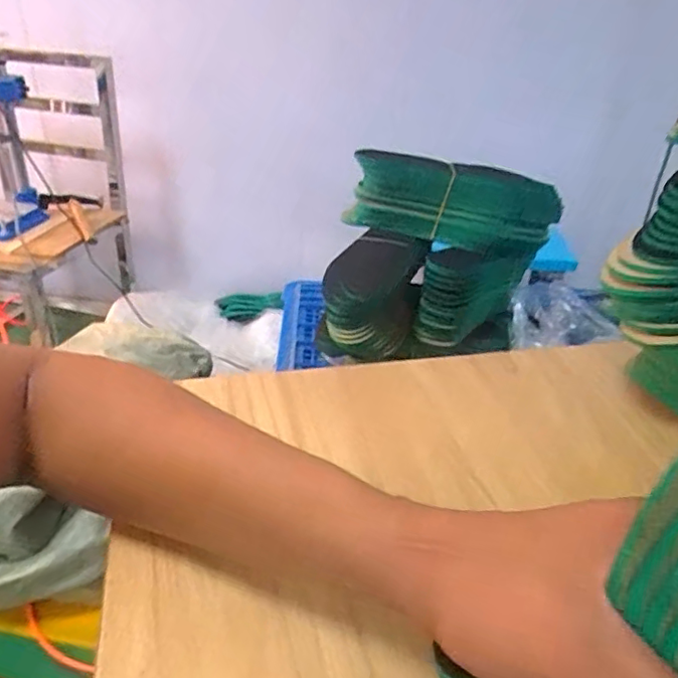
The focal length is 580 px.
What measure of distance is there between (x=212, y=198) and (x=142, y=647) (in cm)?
158.7

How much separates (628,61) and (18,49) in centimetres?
142.9

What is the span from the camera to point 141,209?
6.074ft

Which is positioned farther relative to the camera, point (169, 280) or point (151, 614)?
point (169, 280)

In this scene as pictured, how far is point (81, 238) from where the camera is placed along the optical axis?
52.24 inches

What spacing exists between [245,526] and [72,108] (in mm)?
1524

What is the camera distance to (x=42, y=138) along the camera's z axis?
60.53 inches

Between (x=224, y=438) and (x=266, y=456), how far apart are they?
23 millimetres

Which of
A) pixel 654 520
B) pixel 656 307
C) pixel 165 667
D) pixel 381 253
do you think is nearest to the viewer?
pixel 654 520

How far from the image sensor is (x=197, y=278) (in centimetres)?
193.6

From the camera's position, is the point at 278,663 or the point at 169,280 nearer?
the point at 278,663

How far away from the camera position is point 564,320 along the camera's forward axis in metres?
0.719

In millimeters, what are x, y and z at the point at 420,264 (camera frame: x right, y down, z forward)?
(114, -105, 809)

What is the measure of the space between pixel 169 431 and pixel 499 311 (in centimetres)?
63.6

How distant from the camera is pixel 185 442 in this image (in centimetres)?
26.4

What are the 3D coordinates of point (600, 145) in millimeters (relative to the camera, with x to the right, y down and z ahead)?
(491, -364, 1091)

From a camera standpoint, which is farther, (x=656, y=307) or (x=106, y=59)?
(x=106, y=59)

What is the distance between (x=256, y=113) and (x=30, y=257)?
2.004 feet

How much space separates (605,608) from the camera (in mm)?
153

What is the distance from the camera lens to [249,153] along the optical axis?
4.982 feet

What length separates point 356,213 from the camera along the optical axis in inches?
31.30

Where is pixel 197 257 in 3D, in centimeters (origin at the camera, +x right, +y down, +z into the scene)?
(-46.0, -26.7, 188.8)

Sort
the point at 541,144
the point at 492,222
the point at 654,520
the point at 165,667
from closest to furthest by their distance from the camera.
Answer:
the point at 654,520, the point at 165,667, the point at 492,222, the point at 541,144
